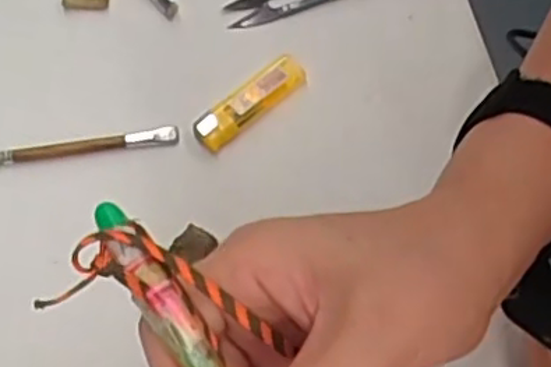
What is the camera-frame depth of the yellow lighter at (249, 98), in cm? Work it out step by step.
Opposite edges: (199, 142), (300, 63)
Actual size across the line of sight ≈ 8.0 cm
Size in the image = sqrt((300 - 199)^2 + (142 - 63)^2) = 128 px
Focal length ≈ 810 px
Depth = focal length * actual size / size in the image = 810 * 8.0 / 128 = 50.6 cm
